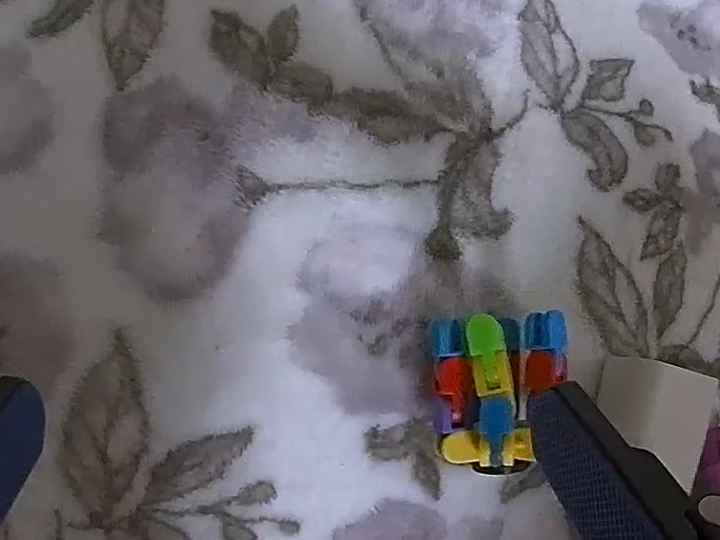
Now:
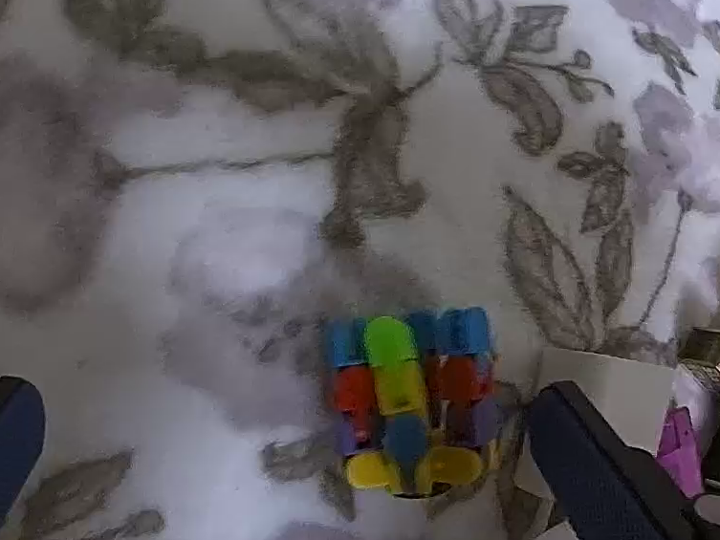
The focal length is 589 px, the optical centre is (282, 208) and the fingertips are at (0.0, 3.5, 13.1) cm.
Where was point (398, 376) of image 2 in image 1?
[491, 364]
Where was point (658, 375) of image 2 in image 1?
[703, 384]
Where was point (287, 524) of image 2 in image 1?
[381, 500]
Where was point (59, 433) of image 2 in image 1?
[191, 409]
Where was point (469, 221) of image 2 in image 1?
[548, 244]
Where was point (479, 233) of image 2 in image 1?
[556, 255]
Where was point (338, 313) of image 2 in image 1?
[437, 315]
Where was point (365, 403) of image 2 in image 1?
[462, 388]
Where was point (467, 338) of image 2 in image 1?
[547, 337]
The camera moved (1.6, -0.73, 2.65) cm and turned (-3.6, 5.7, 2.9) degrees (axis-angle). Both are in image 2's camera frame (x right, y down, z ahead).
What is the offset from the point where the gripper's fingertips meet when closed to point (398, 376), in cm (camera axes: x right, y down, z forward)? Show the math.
In image 1: (491, 364)
Lens distortion: large, but it mostly cancels out here
With the camera's turn undone = (491, 364) rotated by (3.6, -5.7, -2.9) degrees = (431, 312)
Disparity in y = 312 - 376 = -64 px
Pixels from centre = 312 - 208 = 104 px
Depth = (focal length × move down - pixels from centre × move ahead) / disparity = (589 × (-0.73) - 104 × 2.65) / (-64) = (-429.97 - 275.6) / (-64) = -705.57 / (-64) = 11.0 cm
Right of the camera ≈ 2.3 cm
Down from the camera ≈ 3.3 cm
From the fingertips = (right, down, depth) - fingertips = (2.3, 3.3, 11.0) - (0.0, 3.5, 13.1) = (2.3, -0.2, -2.1) cm
Is that point where the fingertips would close? maybe
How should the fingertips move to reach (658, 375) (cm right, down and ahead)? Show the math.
In image 1: (703, 384)
Lens distortion: too large to triangulate
Estimated depth ≈ 14.0 cm
Right of the camera ≈ 10.8 cm
Down from the camera ≈ 4.8 cm
From the fingertips = (right, down, depth) - fingertips = (10.8, 4.8, 14.0) - (0.0, 3.5, 13.1) = (10.8, 1.3, 0.9) cm
Is that point where the fingertips would close? no
